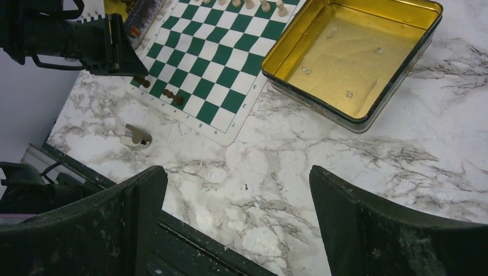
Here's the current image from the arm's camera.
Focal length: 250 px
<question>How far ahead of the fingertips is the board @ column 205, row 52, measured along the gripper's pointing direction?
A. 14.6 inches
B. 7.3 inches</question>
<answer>A</answer>
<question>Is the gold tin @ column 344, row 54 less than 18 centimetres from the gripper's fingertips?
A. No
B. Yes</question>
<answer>A</answer>
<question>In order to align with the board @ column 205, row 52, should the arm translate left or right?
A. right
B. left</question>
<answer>B</answer>
